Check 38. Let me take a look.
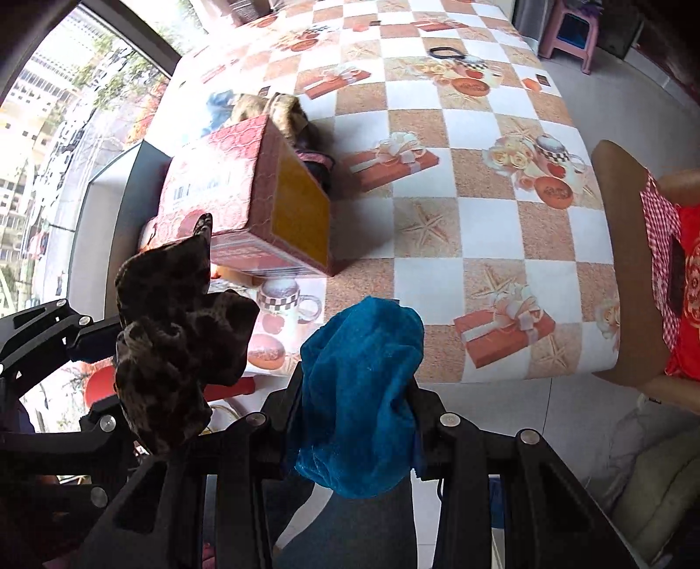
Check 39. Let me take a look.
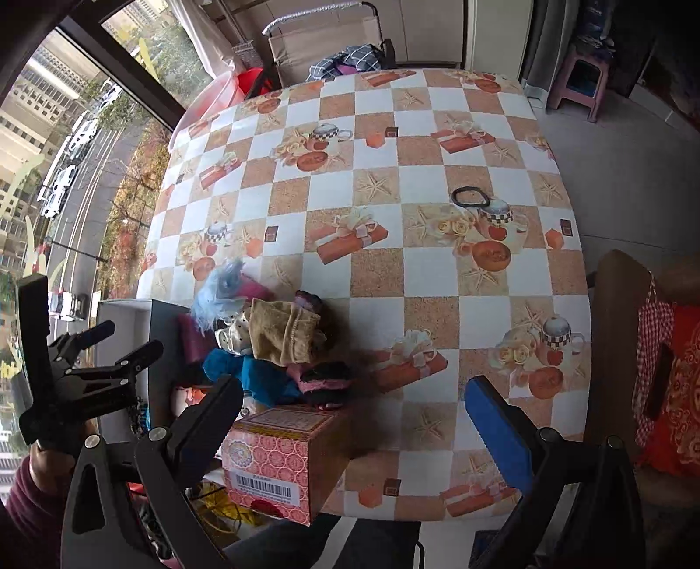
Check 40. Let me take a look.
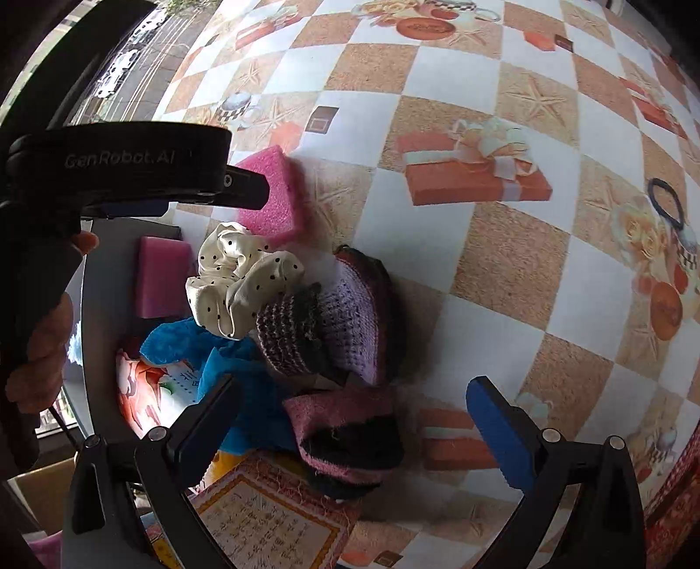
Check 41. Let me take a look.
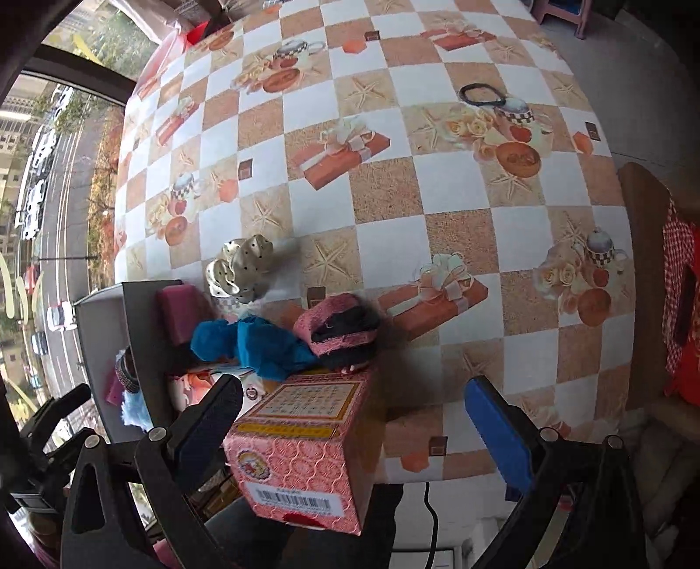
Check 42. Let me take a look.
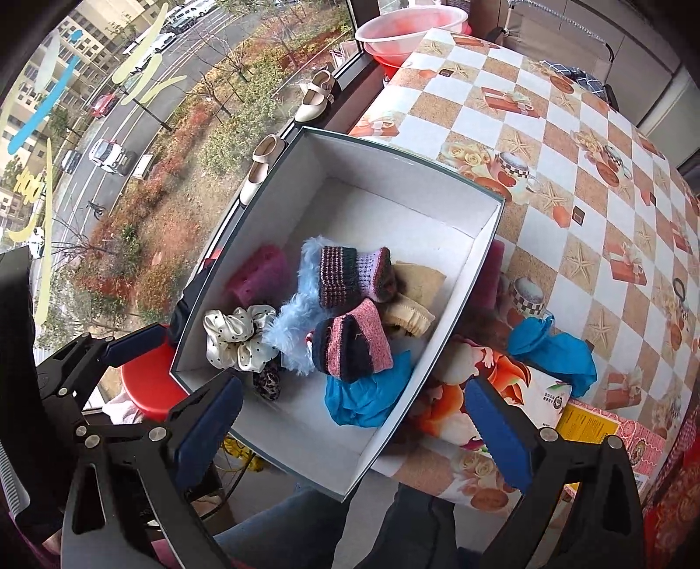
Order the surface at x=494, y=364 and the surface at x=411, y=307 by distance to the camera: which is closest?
the surface at x=494, y=364

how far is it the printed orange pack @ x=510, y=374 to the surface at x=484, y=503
roughly 0.19 meters

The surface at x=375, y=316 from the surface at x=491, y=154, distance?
roughly 0.28 meters

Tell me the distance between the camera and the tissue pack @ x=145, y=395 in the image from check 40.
roughly 0.16 meters

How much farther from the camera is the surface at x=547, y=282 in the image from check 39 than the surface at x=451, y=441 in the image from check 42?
0.08 meters

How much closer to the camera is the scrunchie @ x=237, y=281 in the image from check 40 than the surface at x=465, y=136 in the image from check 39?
0.20 meters

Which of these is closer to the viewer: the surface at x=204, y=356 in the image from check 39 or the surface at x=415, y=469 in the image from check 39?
the surface at x=415, y=469 in the image from check 39

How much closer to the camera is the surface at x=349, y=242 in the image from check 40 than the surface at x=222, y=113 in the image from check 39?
0.29 meters

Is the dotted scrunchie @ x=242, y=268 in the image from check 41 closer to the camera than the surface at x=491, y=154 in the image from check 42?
yes

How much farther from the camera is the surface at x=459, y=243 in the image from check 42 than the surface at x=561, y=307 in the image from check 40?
0.15 meters

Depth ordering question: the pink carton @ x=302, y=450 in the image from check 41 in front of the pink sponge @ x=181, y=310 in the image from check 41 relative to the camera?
yes

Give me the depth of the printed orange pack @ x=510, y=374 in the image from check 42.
roughly 0.20 meters

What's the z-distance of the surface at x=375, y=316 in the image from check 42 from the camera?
roughly 0.22 meters

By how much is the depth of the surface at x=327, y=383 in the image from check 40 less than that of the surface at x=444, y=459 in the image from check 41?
0.08 meters

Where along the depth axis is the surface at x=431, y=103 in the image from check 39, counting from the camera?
roughly 0.36 meters

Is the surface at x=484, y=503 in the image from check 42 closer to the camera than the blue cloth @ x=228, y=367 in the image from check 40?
no

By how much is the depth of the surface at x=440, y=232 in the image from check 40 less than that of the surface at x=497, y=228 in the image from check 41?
0.08 meters

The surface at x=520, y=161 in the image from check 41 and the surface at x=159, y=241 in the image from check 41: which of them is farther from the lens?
the surface at x=159, y=241 in the image from check 41

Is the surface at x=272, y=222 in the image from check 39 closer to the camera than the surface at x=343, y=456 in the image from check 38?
no

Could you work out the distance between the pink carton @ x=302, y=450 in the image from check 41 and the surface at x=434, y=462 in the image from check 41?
roughly 0.21 meters

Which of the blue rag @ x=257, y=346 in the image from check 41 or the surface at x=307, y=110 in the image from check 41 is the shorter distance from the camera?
the blue rag @ x=257, y=346 in the image from check 41

